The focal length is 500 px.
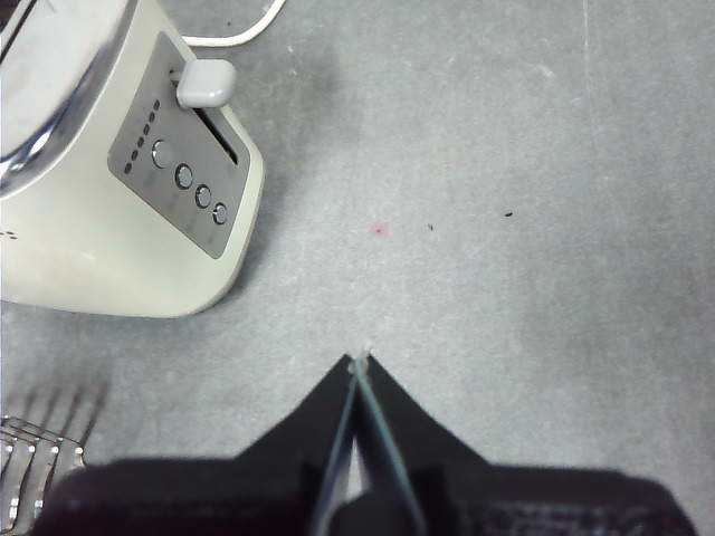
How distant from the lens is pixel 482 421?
11.50 inches

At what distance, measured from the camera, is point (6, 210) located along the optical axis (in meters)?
0.210

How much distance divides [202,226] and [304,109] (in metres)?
0.162

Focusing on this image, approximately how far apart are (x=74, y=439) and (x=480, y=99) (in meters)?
0.375

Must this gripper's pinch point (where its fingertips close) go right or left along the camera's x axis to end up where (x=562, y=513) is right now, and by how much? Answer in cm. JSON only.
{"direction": "right", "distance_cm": 2.1}

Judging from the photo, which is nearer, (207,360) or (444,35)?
(207,360)

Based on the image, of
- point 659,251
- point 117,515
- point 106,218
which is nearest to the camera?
point 117,515

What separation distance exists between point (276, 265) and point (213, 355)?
0.075 m

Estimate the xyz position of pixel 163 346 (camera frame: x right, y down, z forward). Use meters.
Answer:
(-0.143, 0.056, 0.355)

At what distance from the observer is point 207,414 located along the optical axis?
0.329m

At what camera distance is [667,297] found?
0.976ft

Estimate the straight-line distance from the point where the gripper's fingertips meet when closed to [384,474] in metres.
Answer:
0.044

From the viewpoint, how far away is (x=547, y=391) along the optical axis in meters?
0.291

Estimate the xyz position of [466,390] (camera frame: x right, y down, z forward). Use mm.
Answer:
(60, 74, 301)

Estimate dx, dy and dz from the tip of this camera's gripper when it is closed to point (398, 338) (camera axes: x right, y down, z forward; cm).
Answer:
(2.0, 2.0, 18.8)

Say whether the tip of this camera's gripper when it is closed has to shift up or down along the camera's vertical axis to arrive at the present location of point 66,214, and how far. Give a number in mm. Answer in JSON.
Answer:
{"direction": "up", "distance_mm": 49}

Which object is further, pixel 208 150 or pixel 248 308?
pixel 248 308

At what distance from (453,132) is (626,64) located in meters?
0.132

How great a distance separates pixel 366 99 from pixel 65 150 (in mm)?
245

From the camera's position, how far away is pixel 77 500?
0.170ft

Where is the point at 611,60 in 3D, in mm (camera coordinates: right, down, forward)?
(178, -150, 369)

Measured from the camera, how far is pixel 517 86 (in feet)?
1.237

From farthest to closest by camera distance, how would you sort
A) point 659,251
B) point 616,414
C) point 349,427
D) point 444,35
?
point 444,35 > point 659,251 > point 616,414 > point 349,427

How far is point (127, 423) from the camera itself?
1.111 feet

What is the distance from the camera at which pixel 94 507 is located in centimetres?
5.2

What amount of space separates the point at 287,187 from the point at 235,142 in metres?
0.068

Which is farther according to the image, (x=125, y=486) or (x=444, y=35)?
(x=444, y=35)
